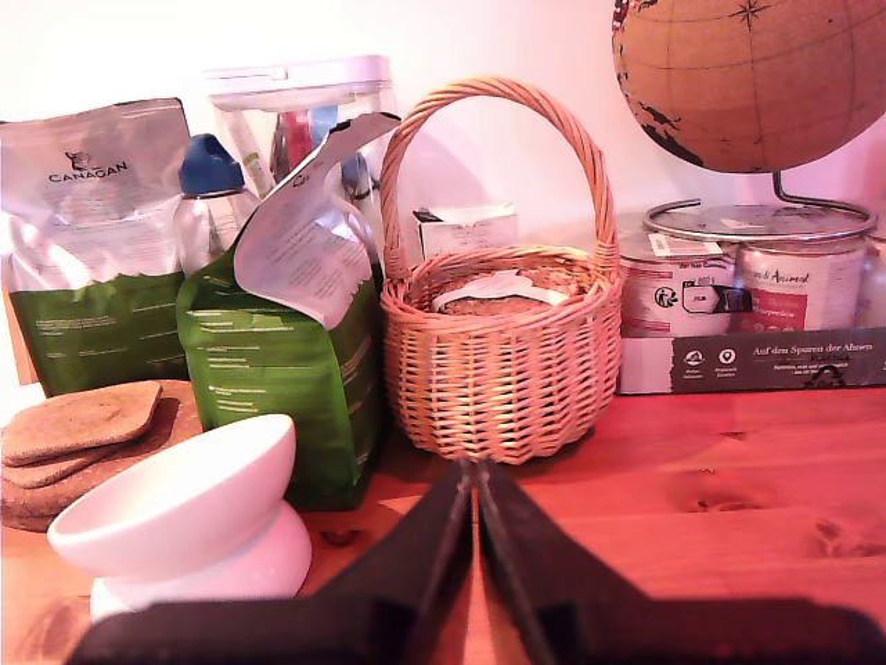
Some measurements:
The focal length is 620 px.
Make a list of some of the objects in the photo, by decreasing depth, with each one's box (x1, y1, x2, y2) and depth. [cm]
1. small white box: [414, 204, 518, 259]; 60.2 cm
2. green pet food bag: [0, 98, 190, 396]; 52.3 cm
3. tin can: [620, 233, 735, 337]; 50.4 cm
4. brown globe: [613, 0, 886, 173]; 48.8 cm
5. cardboard tray: [617, 328, 886, 395]; 48.4 cm
6. tin can: [734, 238, 865, 332]; 47.8 cm
7. brown cork coaster: [1, 380, 202, 531]; 46.8 cm
8. brown cork coaster: [3, 381, 161, 466]; 44.8 cm
9. bottle with blue cap: [173, 134, 259, 276]; 43.7 cm
10. brown cork coaster: [1, 443, 125, 489]; 41.8 cm
11. wicker basket: [381, 76, 622, 464]; 40.6 cm
12. green pet food bag: [177, 114, 397, 510]; 36.9 cm
13. white tilted bowl: [47, 414, 310, 619]; 28.3 cm

